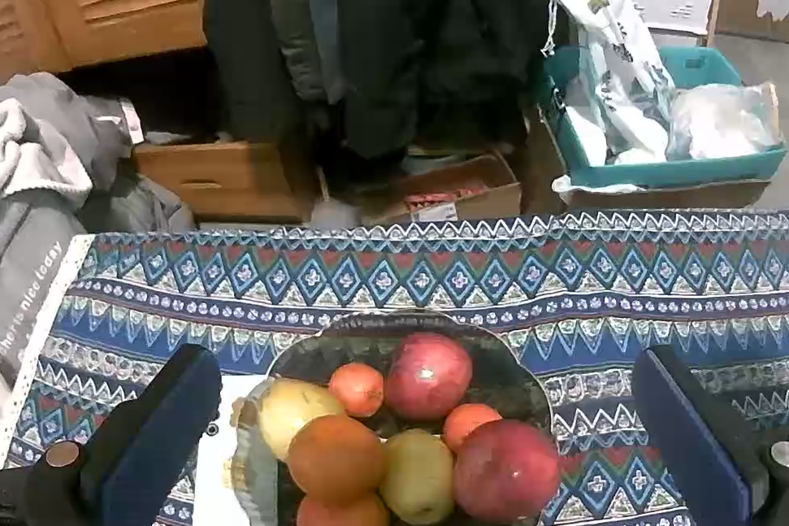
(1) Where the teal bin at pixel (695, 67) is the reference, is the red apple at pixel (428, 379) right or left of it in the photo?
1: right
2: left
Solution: 2
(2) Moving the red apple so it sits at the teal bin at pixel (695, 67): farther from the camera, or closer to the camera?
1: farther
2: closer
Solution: 1
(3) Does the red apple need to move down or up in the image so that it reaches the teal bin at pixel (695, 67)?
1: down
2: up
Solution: 2
